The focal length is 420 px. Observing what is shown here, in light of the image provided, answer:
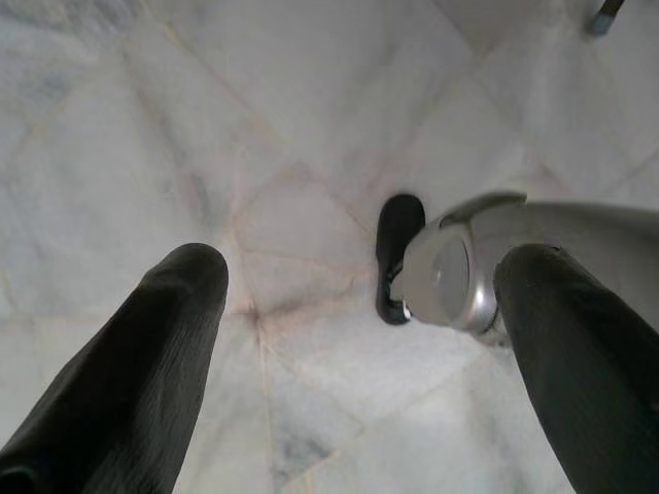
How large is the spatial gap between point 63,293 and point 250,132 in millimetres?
373

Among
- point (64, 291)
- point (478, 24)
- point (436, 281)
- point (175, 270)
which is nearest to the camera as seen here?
point (175, 270)

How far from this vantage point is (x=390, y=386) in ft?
2.05

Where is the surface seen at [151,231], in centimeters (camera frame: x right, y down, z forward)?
(-26.4, -2.3, 60.9)

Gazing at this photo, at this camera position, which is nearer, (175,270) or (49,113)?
(175,270)

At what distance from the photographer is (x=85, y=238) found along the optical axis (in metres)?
0.61

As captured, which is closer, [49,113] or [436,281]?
[436,281]

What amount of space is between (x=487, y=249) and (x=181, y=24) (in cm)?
54.4

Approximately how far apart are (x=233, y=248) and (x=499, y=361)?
42.6cm

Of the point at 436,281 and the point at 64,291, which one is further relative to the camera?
the point at 64,291

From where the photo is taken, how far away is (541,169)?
0.59 metres

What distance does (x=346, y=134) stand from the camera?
1.917ft

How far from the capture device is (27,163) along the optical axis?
0.60 metres

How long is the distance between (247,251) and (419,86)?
0.33 meters

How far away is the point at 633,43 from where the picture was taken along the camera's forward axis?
0.57 m

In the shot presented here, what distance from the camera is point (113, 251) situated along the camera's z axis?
0.61m

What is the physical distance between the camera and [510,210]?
9.17 inches

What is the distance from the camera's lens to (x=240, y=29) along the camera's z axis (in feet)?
1.87

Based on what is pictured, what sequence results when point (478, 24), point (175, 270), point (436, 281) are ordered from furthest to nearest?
point (478, 24) → point (436, 281) → point (175, 270)

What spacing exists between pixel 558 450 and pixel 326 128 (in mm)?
547

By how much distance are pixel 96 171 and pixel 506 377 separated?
67.2 cm

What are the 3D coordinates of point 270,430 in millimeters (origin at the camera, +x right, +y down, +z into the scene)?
(-95, 279, 635)

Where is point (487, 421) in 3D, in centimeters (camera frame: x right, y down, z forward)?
(23.4, 26.5, 63.2)
